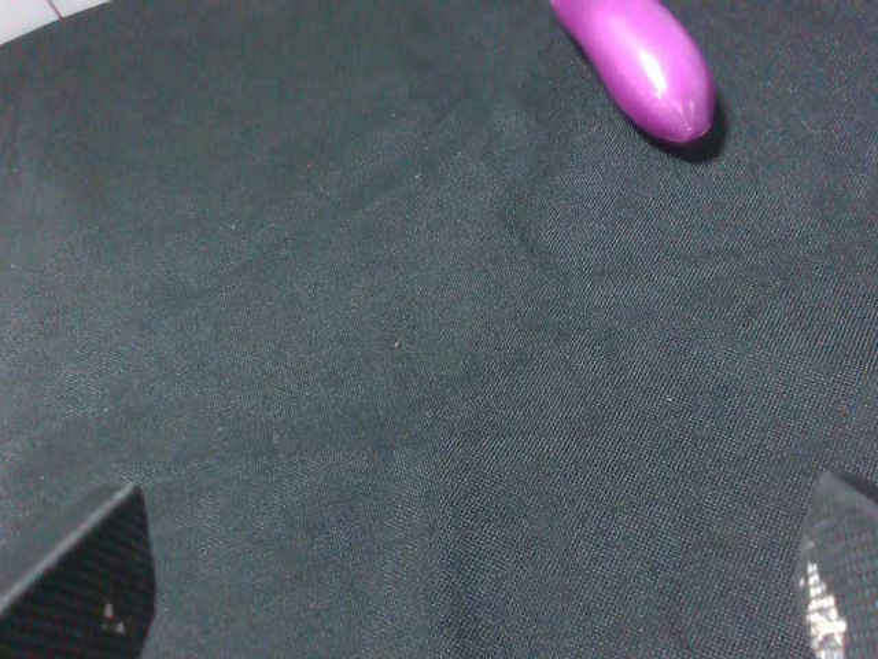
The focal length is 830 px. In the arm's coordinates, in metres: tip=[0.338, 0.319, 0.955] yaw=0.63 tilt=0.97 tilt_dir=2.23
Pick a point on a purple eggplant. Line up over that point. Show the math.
Purple eggplant: at (638, 63)
Spot straight below the gripper: below the picture
Error right in the picture ~ 0.092 m
Error up in the picture ~ 0.311 m
Picture right, in the arm's axes = (cos(yaw), sin(yaw)) = (cos(0.63), sin(0.63)) = (0.808, 0.589)
Picture up, in the arm's axes = (-sin(yaw), cos(yaw)) = (-0.589, 0.808)
Move = error right * picture right + error up * picture up = 0.092 * (0.808, 0.589) + 0.311 * (-0.589, 0.808) = (-0.109, 0.305) m
Target = tip + move = (0.338, 0.319) + (-0.109, 0.305) = (0.229, 0.624) m
Length of the move = sqrt((-0.109)**2 + 0.305**2) = 0.324 m
Lined up before the move (within 0.02 m)? 0.324 >= 0.02, so no
